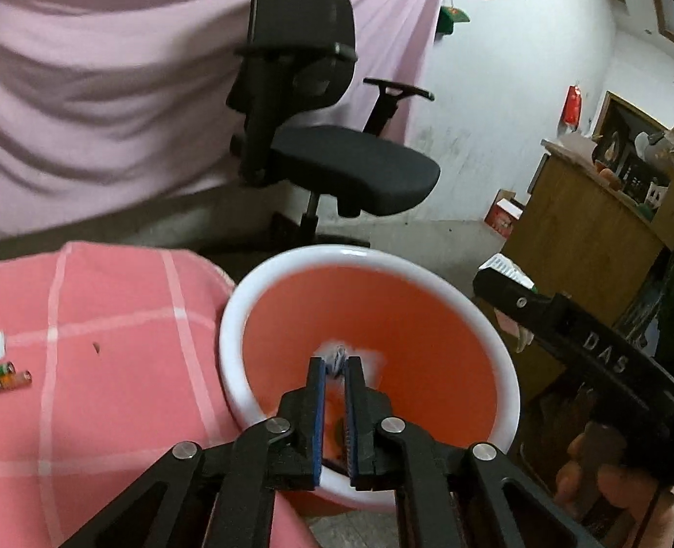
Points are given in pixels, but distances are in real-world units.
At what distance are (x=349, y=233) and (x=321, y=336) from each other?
1033 mm

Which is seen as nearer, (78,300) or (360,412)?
(360,412)

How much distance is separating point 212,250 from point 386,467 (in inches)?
40.50

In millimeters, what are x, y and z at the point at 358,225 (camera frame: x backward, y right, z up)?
(-1433, 106, 232)

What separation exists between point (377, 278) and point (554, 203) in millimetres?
605

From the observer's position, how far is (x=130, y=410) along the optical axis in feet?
0.432

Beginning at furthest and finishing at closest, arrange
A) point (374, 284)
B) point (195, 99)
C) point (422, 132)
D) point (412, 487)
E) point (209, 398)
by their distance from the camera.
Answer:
point (422, 132), point (195, 99), point (374, 284), point (209, 398), point (412, 487)

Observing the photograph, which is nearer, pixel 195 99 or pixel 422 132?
pixel 195 99

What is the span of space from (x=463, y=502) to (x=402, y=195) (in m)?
0.541

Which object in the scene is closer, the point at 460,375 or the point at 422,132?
the point at 460,375

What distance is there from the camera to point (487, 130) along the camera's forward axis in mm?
1466

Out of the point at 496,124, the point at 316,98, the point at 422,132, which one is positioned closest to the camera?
the point at 316,98

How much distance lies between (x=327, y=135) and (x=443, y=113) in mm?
859

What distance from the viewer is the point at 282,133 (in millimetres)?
638

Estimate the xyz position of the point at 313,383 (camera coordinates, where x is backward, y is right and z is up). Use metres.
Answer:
(-0.099, -0.008, -0.038)

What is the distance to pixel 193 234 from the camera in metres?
1.019

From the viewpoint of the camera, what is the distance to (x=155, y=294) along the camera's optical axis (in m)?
0.209

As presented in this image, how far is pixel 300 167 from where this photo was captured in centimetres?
51.6

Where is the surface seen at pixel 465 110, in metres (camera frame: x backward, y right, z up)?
(-1.288, 0.669, 0.859)

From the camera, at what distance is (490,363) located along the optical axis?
26.6 cm

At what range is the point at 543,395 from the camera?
66.3cm

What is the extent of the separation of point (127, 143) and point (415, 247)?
4.205 ft

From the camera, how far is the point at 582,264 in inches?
21.82
